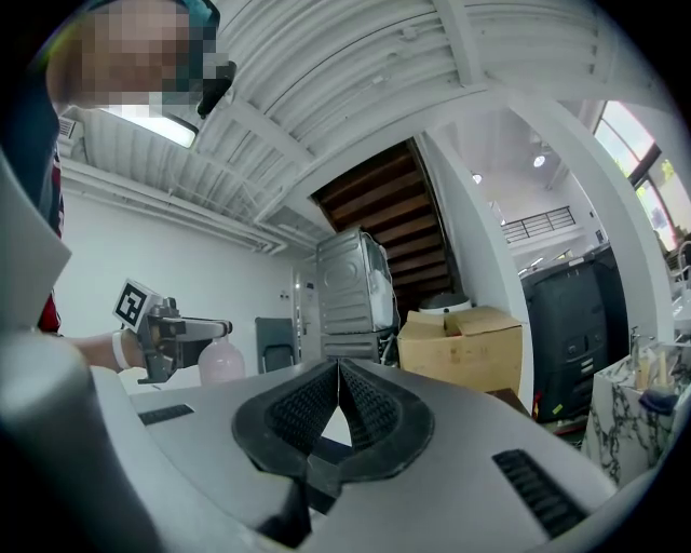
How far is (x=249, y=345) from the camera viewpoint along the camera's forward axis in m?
1.929

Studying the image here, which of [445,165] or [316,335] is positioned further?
[316,335]

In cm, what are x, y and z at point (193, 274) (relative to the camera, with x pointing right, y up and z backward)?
(-189.6, 0.4, -160.5)

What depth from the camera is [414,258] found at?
2.252 meters

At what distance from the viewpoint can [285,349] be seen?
2213mm

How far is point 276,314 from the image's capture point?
245.1cm

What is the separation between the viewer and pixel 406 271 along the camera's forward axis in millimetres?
2484

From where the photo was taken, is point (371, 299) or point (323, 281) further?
point (323, 281)

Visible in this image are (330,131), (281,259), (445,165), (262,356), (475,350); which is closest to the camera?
(475,350)

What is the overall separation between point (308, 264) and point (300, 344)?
5.225 feet

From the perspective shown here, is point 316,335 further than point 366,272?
Yes

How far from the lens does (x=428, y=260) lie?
2.137 meters

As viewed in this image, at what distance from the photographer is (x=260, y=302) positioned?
2.283 meters

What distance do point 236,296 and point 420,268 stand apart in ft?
8.825

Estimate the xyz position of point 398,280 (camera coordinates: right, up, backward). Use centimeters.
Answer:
(85.8, -8.1, -254.2)

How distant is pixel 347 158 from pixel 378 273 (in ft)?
3.626

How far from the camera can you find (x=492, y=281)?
0.807 m

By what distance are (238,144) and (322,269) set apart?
1.503 meters

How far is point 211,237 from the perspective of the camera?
74.10 inches

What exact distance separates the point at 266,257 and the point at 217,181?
1376mm

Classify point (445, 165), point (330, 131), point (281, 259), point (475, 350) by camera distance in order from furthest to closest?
point (281, 259), point (330, 131), point (445, 165), point (475, 350)

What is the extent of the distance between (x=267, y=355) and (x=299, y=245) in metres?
1.861

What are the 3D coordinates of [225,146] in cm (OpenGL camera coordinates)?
(-118.2, 126.7, -112.9)
